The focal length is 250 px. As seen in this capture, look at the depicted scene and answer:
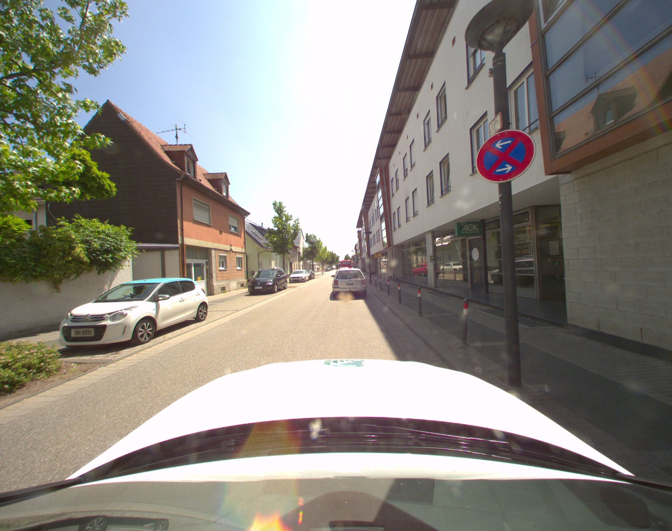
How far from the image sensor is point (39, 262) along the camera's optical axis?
7234 millimetres

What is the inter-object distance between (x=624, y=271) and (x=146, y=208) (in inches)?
719

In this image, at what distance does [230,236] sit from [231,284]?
384 cm

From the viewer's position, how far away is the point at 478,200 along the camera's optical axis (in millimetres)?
7674

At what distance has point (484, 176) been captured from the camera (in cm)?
311

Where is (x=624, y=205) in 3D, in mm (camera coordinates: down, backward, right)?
(-853, -3745, 4223)

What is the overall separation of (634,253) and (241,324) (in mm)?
8249

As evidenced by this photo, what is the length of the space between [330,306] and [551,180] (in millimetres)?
7221

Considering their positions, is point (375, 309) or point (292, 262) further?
point (292, 262)

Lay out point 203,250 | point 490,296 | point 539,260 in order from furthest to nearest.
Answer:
point 203,250
point 490,296
point 539,260

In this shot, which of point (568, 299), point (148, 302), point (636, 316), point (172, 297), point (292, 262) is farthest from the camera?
point (292, 262)

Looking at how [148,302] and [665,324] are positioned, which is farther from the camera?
[148,302]

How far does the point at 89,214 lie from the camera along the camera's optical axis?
13.7 metres

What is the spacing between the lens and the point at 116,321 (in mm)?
5443

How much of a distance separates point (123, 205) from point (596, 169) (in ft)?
61.6

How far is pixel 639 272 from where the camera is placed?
11.8ft

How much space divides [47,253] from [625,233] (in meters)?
13.3

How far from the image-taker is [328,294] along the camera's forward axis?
13845 mm

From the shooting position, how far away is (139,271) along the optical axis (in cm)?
1380

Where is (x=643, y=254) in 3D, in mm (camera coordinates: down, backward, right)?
(-127, -3536, 4263)

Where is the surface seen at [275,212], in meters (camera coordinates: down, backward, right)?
(-4.38, -21.63, -5.61)

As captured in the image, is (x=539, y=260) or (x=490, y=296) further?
(x=490, y=296)

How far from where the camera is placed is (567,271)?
188 inches
